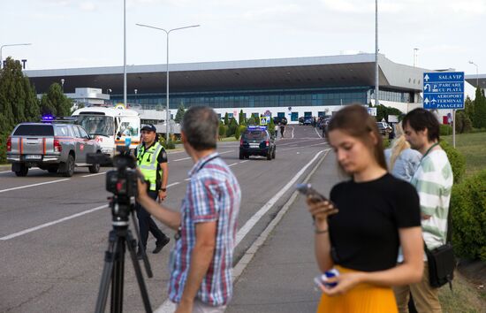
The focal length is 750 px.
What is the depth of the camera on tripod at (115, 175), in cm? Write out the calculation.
Opposite edges: (86, 160), (135, 161)
Physical span ≈ 25.7 cm
Span in the image = √((135 − 86)² + (161 − 160)²) = 49 px
Depth = focal length × physical span / span in the image = 750 × 25.7 / 49 = 393.4 cm
